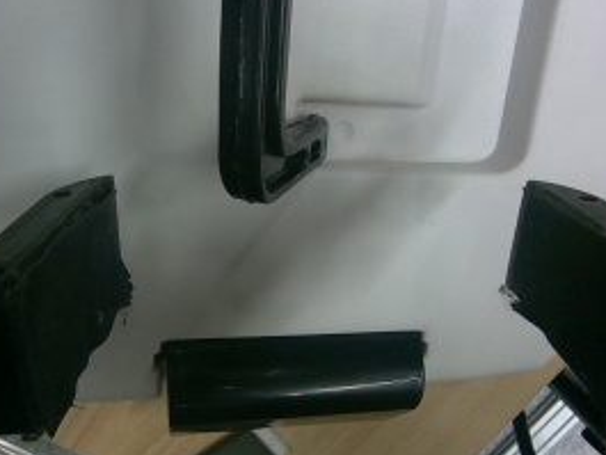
How wide do my fingers need to spread to hold the black clip at (296,380)?
Answer: 22 millimeters.
In the real world, how long is the black clip at (296,380)?
Answer: 69 millimeters.
From where this photo was taken, how far away is the black handle at (252,65)?
Answer: 69 millimeters.
From the camera, how far is the black clip at (296,380)?
Answer: 131 millimeters.
